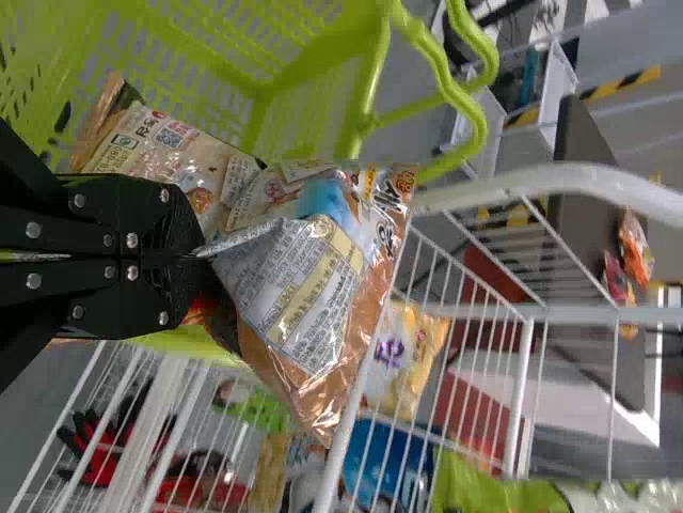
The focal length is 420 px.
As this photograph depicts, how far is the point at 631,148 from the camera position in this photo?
164.0 cm

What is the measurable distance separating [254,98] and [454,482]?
0.460 meters

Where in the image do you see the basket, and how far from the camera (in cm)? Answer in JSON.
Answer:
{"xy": [321, 96], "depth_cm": 42.2}

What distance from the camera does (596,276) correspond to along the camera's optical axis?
1.161 metres

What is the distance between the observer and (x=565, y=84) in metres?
1.917

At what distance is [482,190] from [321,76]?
22.0cm

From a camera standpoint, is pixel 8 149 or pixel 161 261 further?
pixel 161 261

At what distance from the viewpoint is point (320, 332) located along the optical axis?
0.141 m

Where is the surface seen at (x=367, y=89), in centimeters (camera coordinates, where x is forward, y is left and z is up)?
(36.9, -1.9, 14.5)

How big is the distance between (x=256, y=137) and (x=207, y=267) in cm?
37.0

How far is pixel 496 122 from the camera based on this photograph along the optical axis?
228.5 cm

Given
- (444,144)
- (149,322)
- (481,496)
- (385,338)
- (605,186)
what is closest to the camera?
(149,322)

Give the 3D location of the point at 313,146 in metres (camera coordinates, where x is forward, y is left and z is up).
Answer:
(0.404, 0.032, 0.103)

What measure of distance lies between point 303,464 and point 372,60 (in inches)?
17.83

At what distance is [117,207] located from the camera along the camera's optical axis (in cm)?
11.9

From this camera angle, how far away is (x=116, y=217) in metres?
0.119

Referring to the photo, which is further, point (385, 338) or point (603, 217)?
point (603, 217)

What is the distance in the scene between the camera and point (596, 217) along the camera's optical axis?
1222mm
